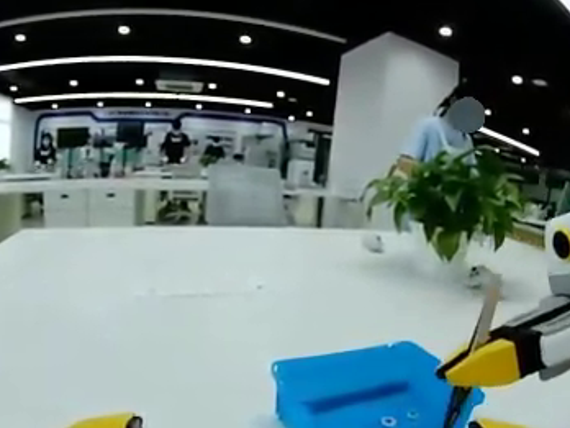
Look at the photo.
**Find the distance between pixel <69, 240> and the worktop seen at <174, 353>.**
26.2 inches

**Calculate the distance from pixel <215, 92> to pixel <144, 274>.**
195.1 inches

**Is the separation between pixel <215, 92> and the camera under 280 inches? Answer yes or no.**
yes

**How far does pixel <69, 240> lie from the point of view of this shot?**
33.0 inches

